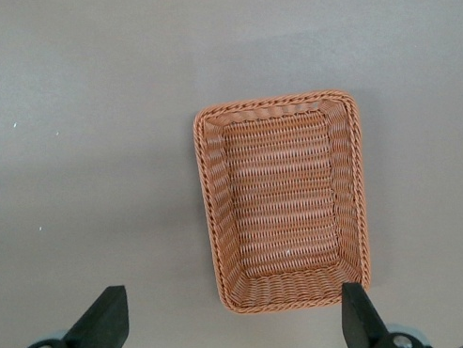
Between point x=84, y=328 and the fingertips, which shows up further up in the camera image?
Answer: The fingertips
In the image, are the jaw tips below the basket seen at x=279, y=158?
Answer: Yes
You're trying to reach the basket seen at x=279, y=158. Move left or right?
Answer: Right
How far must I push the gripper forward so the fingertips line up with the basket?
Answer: 437 millimeters
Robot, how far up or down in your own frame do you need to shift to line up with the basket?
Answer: 8 millimeters up
